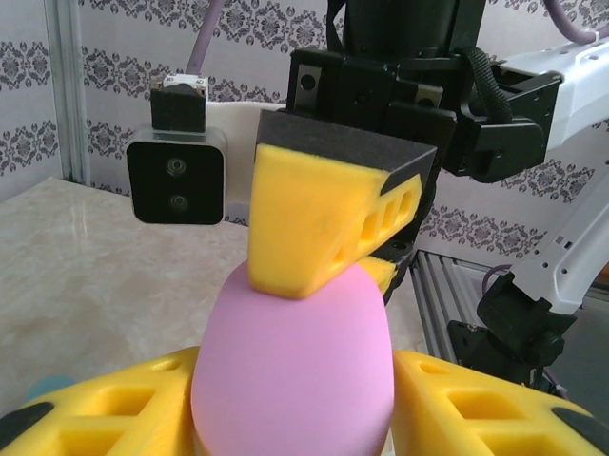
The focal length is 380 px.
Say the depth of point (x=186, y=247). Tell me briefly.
The camera is separated from point (x=186, y=247) by 24.1 inches.
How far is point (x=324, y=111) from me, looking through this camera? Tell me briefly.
Point (x=324, y=111) has a depth from the camera of 5.8 inches.
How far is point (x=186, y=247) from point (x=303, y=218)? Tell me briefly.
The actual distance between point (x=186, y=247) and point (x=303, y=218) is close to 21.9 inches.
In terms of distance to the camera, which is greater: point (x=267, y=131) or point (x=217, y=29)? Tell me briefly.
Comparing point (x=217, y=29) and point (x=267, y=131), the more distant object is point (x=217, y=29).
